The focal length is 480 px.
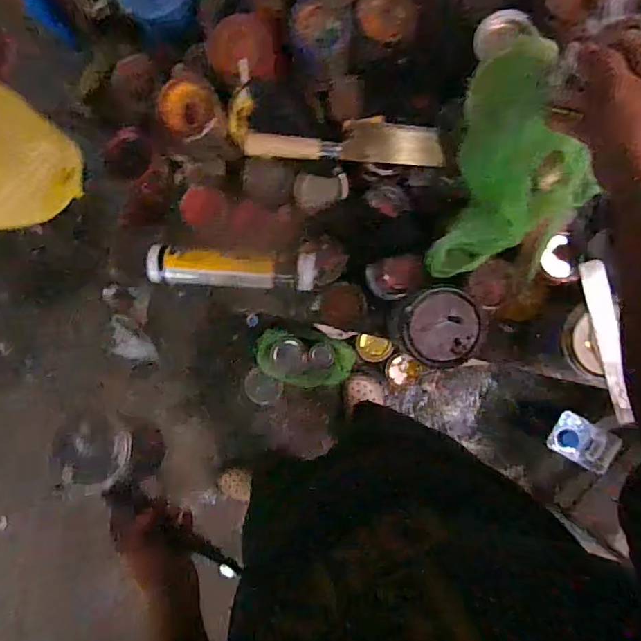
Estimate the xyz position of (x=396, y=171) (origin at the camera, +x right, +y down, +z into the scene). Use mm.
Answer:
(101, -197, 662)

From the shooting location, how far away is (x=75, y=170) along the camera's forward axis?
0.463 meters

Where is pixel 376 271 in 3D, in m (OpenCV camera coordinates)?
(0.076, -0.066, 0.669)

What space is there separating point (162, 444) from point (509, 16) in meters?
1.353

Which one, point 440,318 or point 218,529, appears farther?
point 218,529

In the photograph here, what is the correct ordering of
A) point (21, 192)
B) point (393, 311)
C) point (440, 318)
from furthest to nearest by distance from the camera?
point (393, 311) → point (440, 318) → point (21, 192)

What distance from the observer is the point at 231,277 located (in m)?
0.635

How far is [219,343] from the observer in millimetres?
1465

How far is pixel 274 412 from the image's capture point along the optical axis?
1.430 meters

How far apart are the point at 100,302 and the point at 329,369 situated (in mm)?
759

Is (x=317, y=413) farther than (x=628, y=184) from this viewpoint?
Yes

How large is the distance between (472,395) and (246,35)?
45.41 inches

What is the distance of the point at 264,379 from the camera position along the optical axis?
4.655 ft

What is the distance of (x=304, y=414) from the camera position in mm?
1412

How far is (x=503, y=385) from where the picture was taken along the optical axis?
4.755 feet

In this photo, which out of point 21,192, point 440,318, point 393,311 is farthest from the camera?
point 393,311

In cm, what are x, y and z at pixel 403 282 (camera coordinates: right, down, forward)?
(11.1, -4.9, 65.9)

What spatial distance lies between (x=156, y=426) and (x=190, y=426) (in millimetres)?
109

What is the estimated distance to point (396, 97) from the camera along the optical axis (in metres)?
0.653

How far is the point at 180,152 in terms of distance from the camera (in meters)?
0.686

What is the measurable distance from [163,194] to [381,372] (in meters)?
0.889

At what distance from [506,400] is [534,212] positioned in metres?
0.945

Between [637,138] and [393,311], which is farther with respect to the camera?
[393,311]
